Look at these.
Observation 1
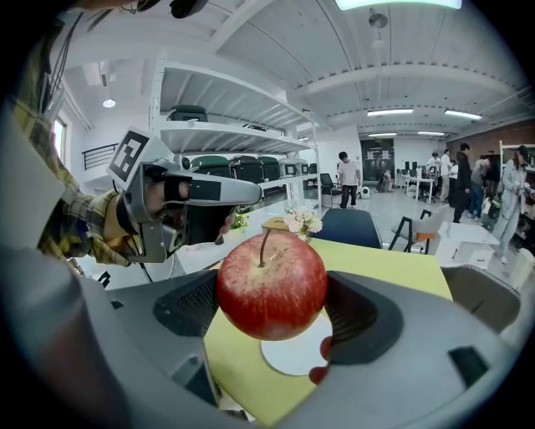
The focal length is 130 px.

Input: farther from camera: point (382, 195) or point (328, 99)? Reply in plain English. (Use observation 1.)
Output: It's point (382, 195).
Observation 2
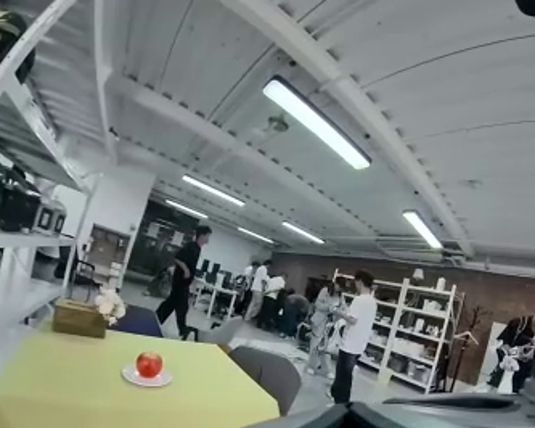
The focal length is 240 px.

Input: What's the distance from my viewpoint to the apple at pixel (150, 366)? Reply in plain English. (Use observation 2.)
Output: Close to 0.63 m.
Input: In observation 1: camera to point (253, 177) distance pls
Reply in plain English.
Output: Estimated at 1.01 m.
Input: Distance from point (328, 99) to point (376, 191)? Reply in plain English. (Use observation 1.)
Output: Around 4.09 m, point to point.
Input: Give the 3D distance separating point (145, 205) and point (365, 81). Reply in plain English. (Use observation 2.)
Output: About 5.58 m apart.
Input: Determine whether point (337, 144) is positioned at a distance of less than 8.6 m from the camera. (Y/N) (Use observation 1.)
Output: Y
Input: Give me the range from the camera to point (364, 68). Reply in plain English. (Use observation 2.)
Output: Depth: 1.81 m.
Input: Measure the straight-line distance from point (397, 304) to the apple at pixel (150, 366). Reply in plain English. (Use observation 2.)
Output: About 4.46 m apart.
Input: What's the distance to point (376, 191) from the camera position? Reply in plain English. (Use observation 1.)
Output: 4.40 m or so.
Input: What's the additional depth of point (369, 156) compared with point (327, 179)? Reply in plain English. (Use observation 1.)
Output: About 1.25 m.
